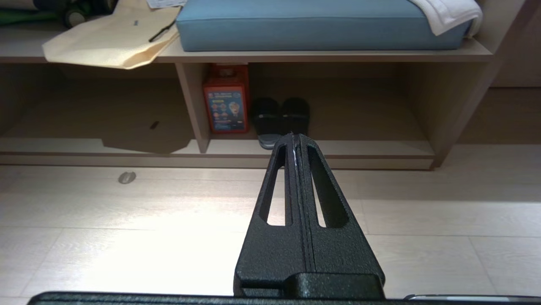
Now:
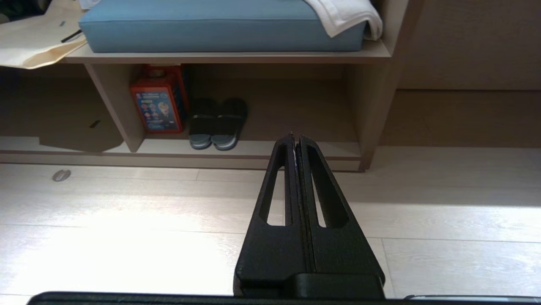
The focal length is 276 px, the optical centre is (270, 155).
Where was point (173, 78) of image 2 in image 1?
[242, 77]
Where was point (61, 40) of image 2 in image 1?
[149, 40]
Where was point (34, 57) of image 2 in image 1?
[132, 57]
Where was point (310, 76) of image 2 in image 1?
[363, 74]
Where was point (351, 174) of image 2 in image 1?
[420, 173]
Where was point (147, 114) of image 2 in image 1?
[216, 114]
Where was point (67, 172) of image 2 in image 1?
[132, 174]
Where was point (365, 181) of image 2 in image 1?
[438, 180]
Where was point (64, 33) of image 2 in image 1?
[145, 32]
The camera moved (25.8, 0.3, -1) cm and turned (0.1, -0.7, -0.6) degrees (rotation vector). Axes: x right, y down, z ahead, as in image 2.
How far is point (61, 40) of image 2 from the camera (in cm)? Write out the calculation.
Same point in image 1: (149, 40)
Lens distortion: small
With the camera's turn undone = (149, 40) rotated by (-0.1, 0.7, 0.6) degrees = (154, 40)
Disparity in x = 154 - 61 = 93 px
Pixels from centre = 154 - 270 = -116 px
Depth = (focal length * move right - pixels from centre * move ahead) / disparity = (276 * 25.8 - (-116) * (-1)) / 93 = (7120.8 - 116) / 93 = 7004.8 / 93 = 75.3 cm
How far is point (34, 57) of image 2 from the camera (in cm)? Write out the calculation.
Same point in image 1: (132, 57)
Lens distortion: small
With the camera's turn undone = (132, 57) rotated by (-0.1, 0.7, 0.6) degrees = (137, 57)
Disparity in x = 137 - 34 = 103 px
Pixels from centre = 137 - 270 = -133 px
Depth = (focal length * move right - pixels from centre * move ahead) / disparity = (276 * 25.8 - (-133) * (-1)) / 103 = (7120.8 - 133) / 103 = 6987.8 / 103 = 67.8 cm
